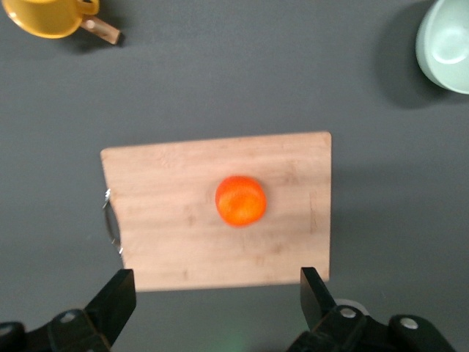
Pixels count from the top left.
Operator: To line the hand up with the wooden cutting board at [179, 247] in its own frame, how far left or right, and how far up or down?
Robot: left: 8.0 centimetres / down: 7.1 centimetres
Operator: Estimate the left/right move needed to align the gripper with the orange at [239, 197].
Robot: right: 1.4 centimetres
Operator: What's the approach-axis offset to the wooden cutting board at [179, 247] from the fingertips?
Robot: roughly 28.1 centimetres
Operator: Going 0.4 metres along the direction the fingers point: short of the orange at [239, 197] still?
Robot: no
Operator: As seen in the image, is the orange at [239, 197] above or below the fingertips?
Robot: above
